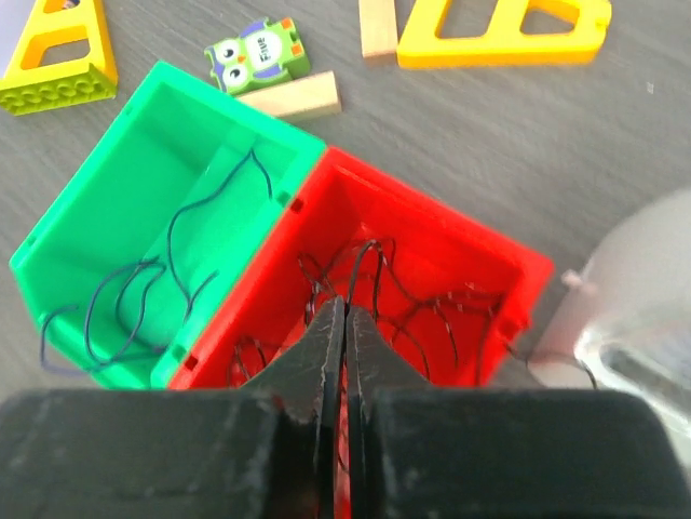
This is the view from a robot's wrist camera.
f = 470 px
Taking pixel (653, 305) as the reference, pixel (191, 242) is farther away by 16.3 cm.
Taking pixel (422, 144) as the reference, pixel (1, 202) is farther away by 6.1 cm.
Taking pixel (70, 198) as the reference, pixel (54, 45) is farther away by 14.4 cm.
Going straight from pixel (468, 314) to pixel (191, 242) covers 18.9 cm.
Pixel (468, 314) has a depth from the camera of 26.8 cm.
The segment joining pixel (653, 305) and pixel (70, 198) has a length of 28.1 cm.
